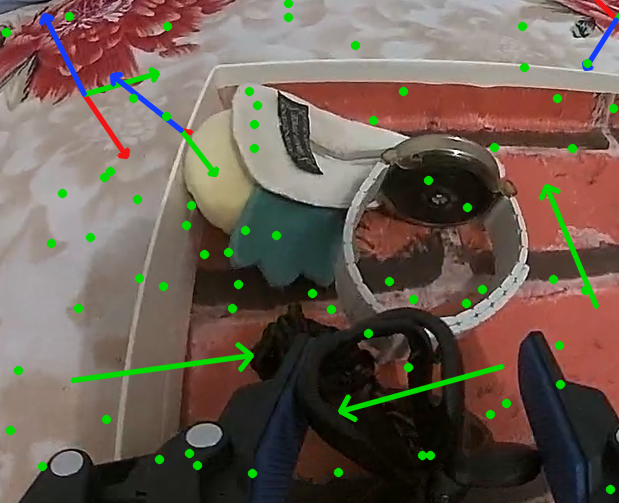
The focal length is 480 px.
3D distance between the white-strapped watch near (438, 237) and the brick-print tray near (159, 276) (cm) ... 10.2
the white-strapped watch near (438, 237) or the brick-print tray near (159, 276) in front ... brick-print tray
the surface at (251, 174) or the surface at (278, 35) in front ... surface at (251, 174)
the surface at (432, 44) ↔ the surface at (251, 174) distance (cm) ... 21.3
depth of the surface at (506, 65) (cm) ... 21.1
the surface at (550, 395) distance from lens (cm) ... 8.3
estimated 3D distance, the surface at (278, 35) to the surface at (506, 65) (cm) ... 17.2
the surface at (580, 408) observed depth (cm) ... 7.7
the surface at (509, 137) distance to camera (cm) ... 22.1
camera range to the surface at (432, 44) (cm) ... 29.9
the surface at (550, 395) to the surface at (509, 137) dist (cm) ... 17.0
